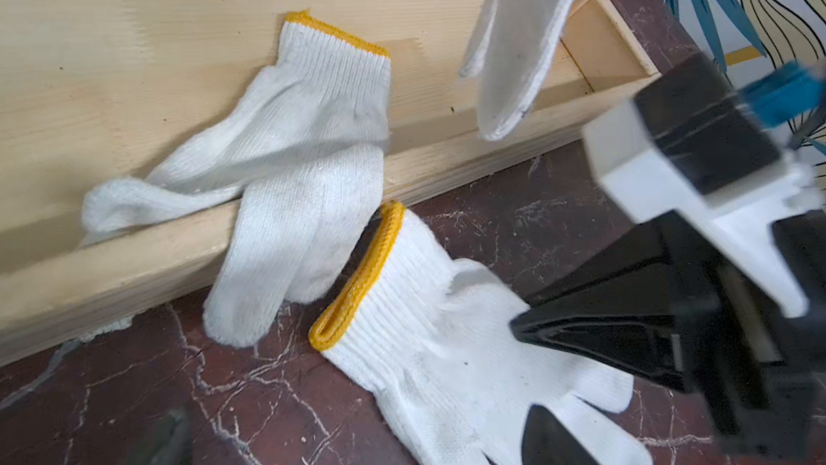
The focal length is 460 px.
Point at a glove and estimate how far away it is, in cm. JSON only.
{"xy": [227, 163], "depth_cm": 22.1}
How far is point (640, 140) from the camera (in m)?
0.145
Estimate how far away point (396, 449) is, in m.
0.215
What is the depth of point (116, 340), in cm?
18.7
